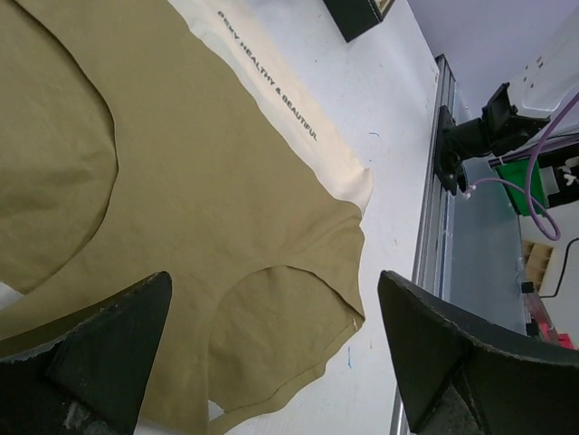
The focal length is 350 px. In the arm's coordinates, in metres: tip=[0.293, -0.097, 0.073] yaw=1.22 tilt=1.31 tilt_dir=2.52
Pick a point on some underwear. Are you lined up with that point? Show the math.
Underwear: pixel (202, 169)
Where the gripper would land, going straight down: (193, 294)
Offset right in the image: about -0.002 m
Offset up in the image: about 0.074 m
Image right, in the arm's axes = (cos(yaw), sin(yaw)) = (cos(1.22), sin(1.22)) = (0.344, 0.939)
Image up, in the arm's axes = (-sin(yaw), cos(yaw)) = (-0.939, 0.344)
Move = offset right * image right + offset up * image up = -0.002 * (0.344, 0.939) + 0.074 * (-0.939, 0.344) = (-0.070, 0.024) m
Goal = tip + move = (0.293, -0.097) + (-0.070, 0.024) = (0.223, -0.073) m
Length of the move = sqrt((-0.070)^2 + 0.024^2) = 0.074 m
Lined up (within 0.02 m)? 0.074 >= 0.02, so no
